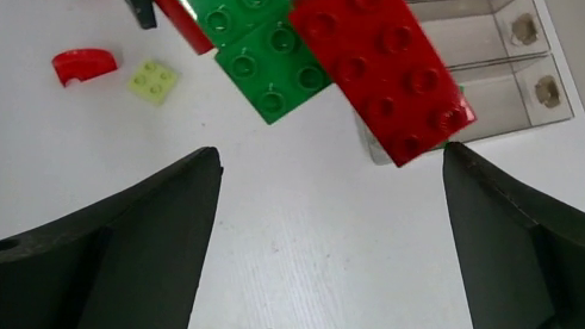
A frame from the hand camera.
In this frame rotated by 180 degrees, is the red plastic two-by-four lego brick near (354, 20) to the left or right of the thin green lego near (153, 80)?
Left
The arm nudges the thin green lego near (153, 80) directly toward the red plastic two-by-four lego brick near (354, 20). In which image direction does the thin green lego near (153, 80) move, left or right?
Right
